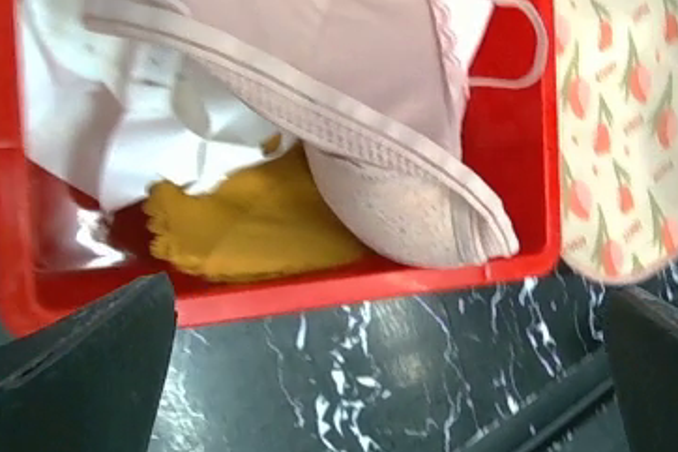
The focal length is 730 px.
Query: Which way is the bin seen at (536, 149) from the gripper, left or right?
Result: right
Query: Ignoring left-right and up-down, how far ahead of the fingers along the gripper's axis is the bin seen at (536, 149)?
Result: 21.7 cm
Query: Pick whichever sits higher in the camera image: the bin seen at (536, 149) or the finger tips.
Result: the bin seen at (536, 149)
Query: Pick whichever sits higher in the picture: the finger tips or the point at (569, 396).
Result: the finger tips
